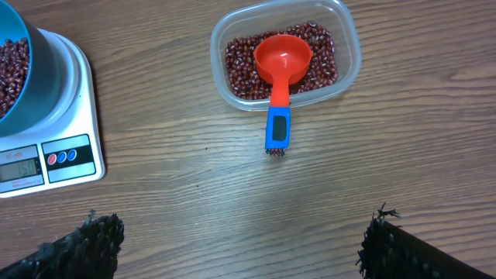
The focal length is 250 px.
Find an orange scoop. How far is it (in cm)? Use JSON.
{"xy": [283, 53], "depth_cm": 31.7}
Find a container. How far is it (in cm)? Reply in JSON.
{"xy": [274, 15], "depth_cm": 29.1}
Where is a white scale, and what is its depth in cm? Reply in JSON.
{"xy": [50, 155], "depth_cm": 33.3}
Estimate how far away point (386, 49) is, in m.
0.34
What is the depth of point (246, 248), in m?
0.32
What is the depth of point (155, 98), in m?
0.35
